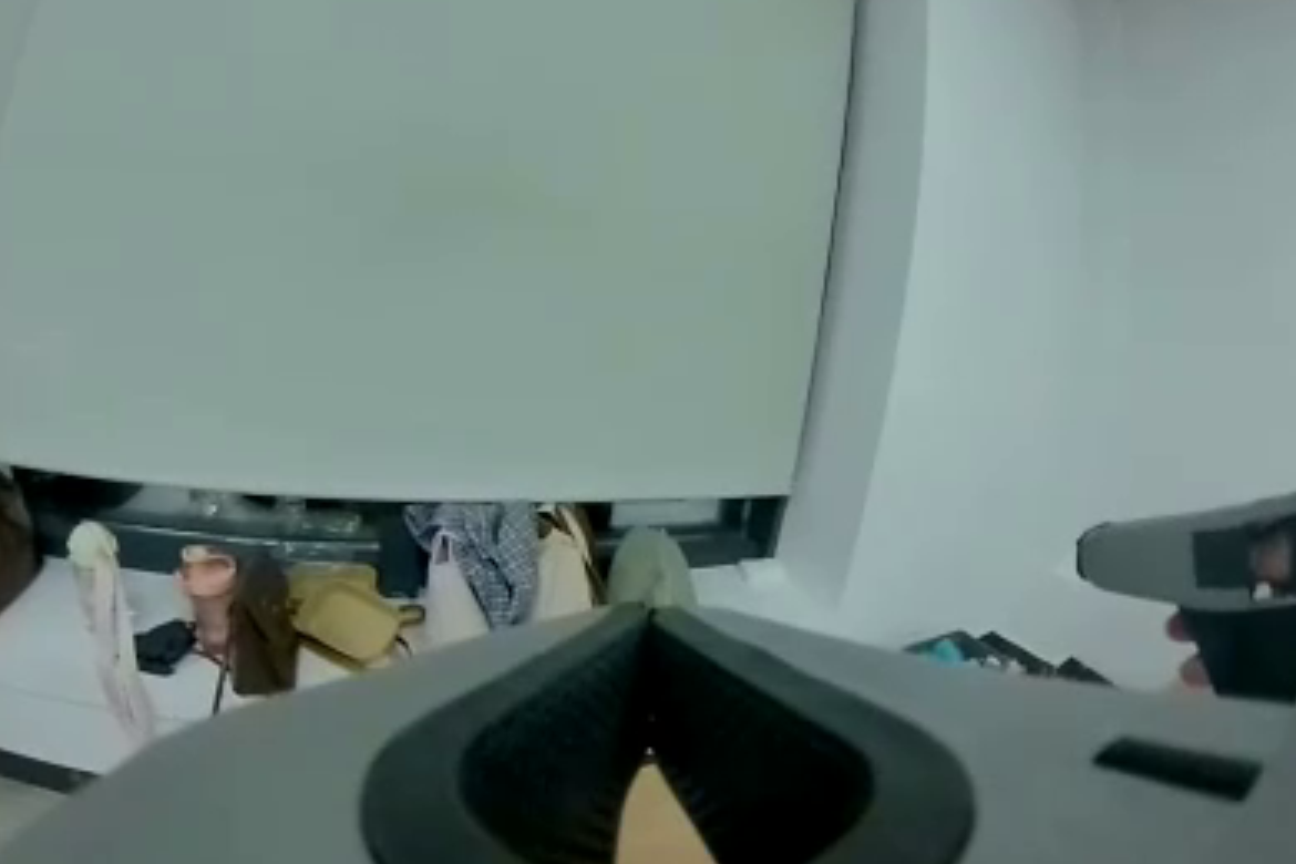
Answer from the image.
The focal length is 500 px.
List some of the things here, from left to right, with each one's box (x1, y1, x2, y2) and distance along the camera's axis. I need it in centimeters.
pink bottle: [176, 545, 239, 661], 58.5 cm
dark brown bag: [229, 558, 299, 698], 56.5 cm
yellow bag: [292, 578, 422, 668], 73.1 cm
patterned grey cloth: [405, 502, 538, 628], 76.4 cm
white cloth: [419, 532, 492, 651], 69.2 cm

